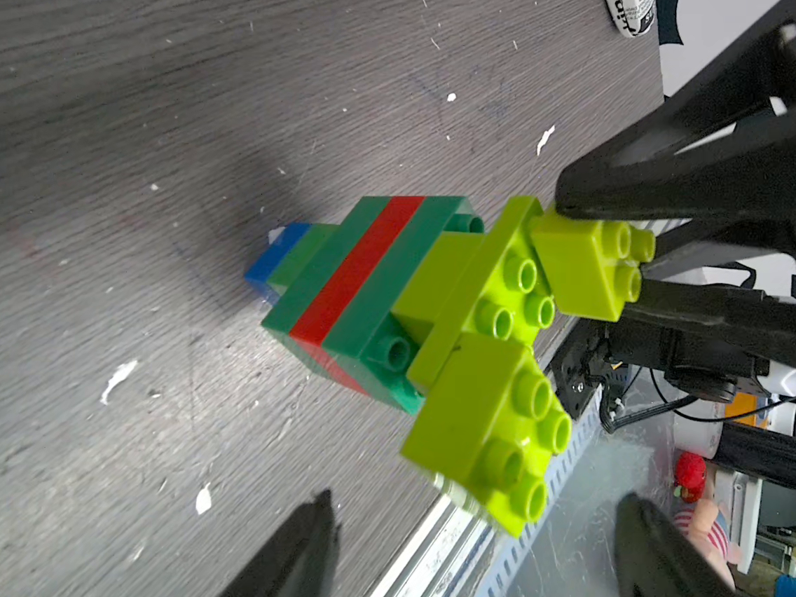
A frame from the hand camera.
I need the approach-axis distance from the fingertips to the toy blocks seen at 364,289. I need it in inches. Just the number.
3

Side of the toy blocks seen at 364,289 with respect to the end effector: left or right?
left

